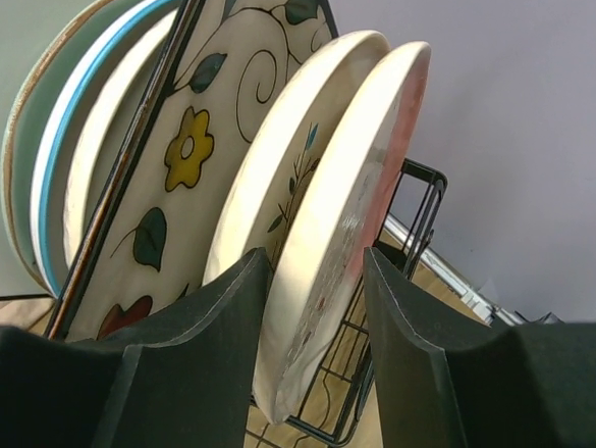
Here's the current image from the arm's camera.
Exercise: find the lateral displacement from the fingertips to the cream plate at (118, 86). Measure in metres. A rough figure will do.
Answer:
left by 0.07 m
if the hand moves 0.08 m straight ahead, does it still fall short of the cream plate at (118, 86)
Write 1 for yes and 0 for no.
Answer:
0
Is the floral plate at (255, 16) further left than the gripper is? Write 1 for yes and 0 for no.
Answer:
1
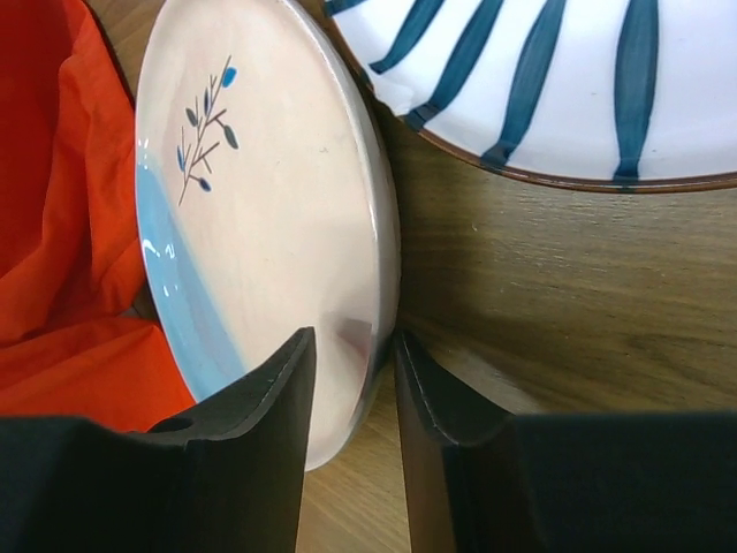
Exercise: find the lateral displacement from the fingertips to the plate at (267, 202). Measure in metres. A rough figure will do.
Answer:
left by 0.04 m
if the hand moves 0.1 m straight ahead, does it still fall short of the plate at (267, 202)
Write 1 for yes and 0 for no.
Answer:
0
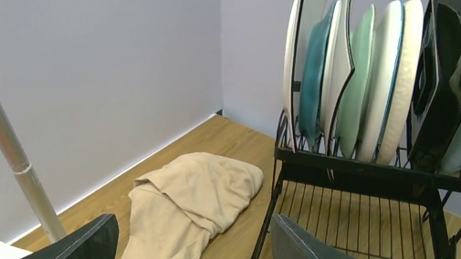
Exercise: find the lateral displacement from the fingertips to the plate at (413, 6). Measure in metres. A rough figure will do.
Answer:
right by 0.23 m
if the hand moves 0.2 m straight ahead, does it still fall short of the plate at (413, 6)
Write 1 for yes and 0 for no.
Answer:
1
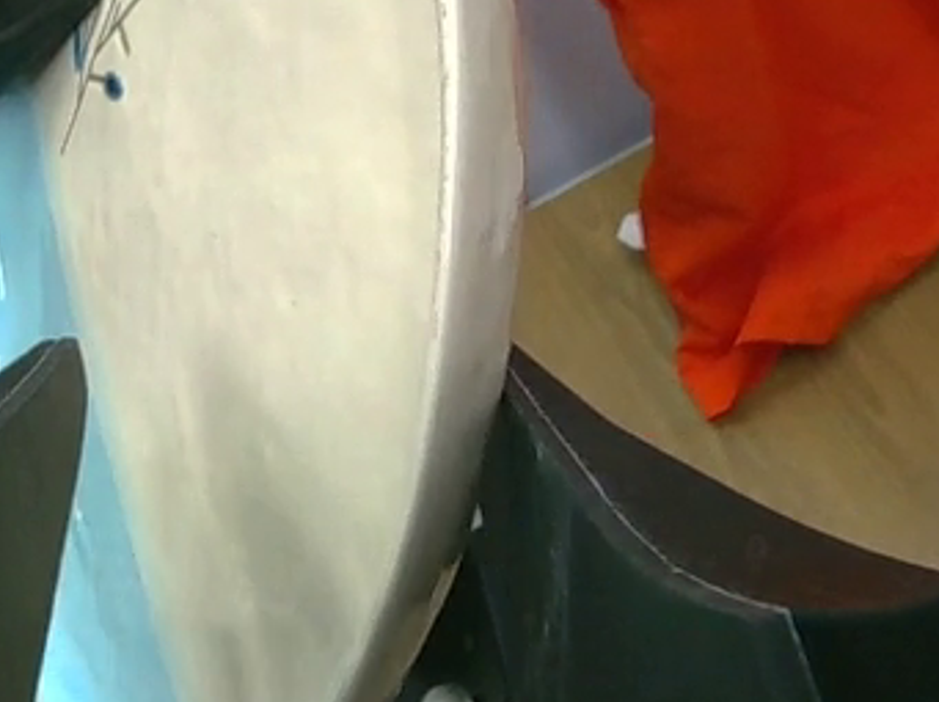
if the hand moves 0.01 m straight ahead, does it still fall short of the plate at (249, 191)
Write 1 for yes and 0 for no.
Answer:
1
